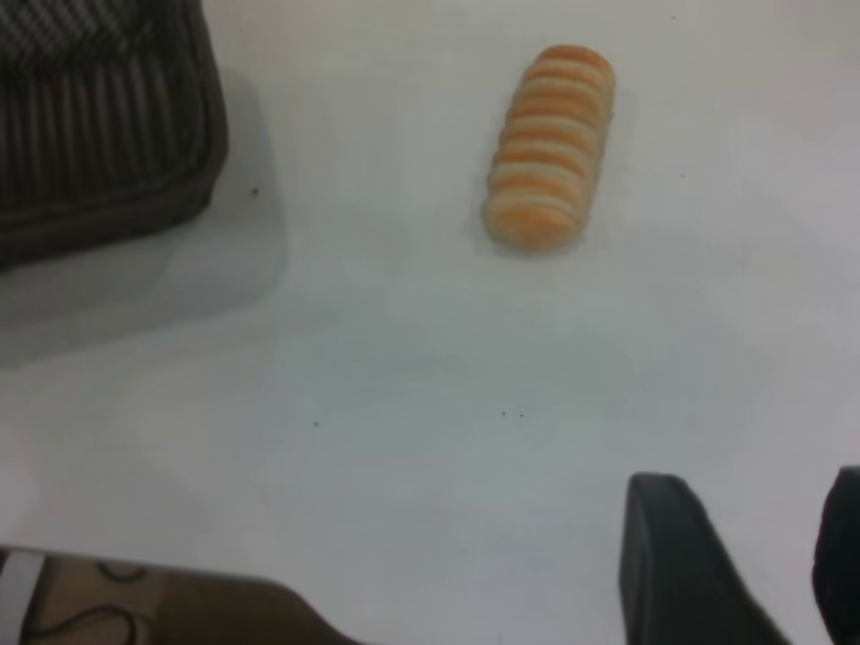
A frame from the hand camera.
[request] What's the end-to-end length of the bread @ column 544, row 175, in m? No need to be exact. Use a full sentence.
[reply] Measured along its longest side, the bread @ column 544, row 175 is about 0.13 m.
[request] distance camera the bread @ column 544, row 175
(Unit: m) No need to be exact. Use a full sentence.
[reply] The depth of the bread @ column 544, row 175 is 0.47 m.
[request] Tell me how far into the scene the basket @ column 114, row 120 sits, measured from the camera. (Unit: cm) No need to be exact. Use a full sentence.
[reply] The range from the camera to the basket @ column 114, row 120 is 54 cm.
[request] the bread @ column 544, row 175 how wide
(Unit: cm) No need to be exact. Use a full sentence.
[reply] The bread @ column 544, row 175 measures 6 cm across.
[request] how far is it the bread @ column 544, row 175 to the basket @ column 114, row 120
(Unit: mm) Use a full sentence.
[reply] A straight line from the bread @ column 544, row 175 to the basket @ column 114, row 120 would be 282 mm long.
